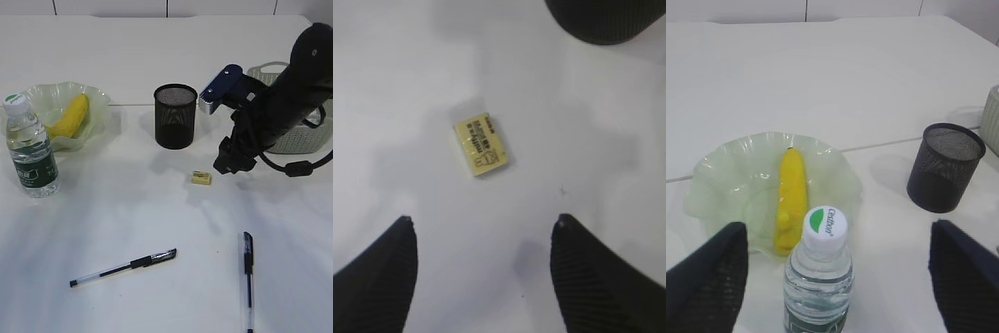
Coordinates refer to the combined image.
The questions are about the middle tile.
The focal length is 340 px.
| the yellow eraser seen at column 482, row 144 separation from fingertips | 3.1 inches |
